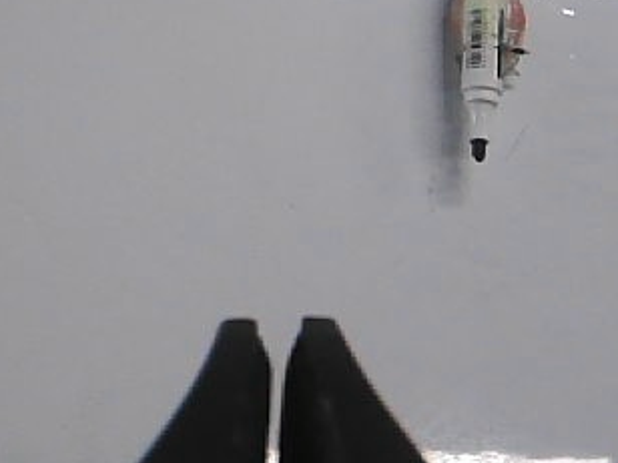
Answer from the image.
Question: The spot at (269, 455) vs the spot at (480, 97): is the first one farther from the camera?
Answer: no

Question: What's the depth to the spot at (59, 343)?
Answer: 33.4 centimetres

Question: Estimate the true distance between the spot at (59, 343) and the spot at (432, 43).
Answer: 17.7 centimetres

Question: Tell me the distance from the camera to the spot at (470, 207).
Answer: 36.4 centimetres

